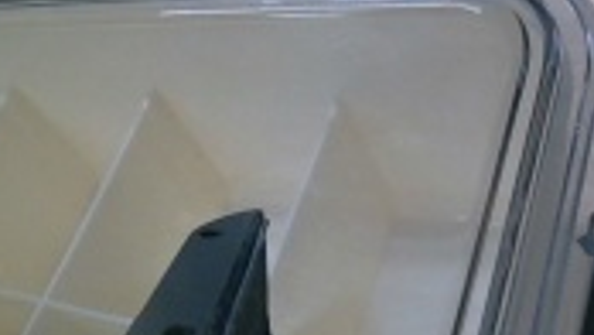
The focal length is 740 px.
Question: For pixel <281, 182> and pixel <308, 258>, whose distance to the camera is larger?
Answer: Probably pixel <281, 182>.

Question: Is the camera closer to pixel <49, 141> than to pixel <247, 94>? True or false?
Answer: False.

Question: Distance of pixel <56, 240> from the lens?
Answer: Maybe 23.6 centimetres.

